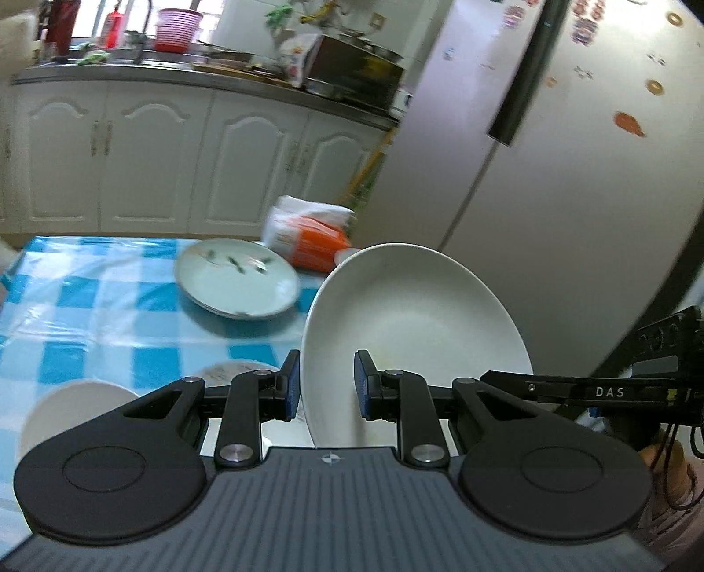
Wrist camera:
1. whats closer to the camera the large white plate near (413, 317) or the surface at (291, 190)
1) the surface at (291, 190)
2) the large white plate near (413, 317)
2) the large white plate near (413, 317)
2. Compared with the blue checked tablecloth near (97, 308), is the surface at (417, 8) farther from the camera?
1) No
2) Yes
2) Yes
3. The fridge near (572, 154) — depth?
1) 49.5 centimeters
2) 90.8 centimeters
1) 49.5 centimeters
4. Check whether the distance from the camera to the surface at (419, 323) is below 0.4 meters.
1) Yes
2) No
1) Yes
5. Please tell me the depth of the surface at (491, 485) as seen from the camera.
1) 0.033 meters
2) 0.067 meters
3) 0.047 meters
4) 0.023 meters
3) 0.047 meters
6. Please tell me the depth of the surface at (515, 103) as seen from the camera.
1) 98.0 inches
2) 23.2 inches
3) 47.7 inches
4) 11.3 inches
2) 23.2 inches
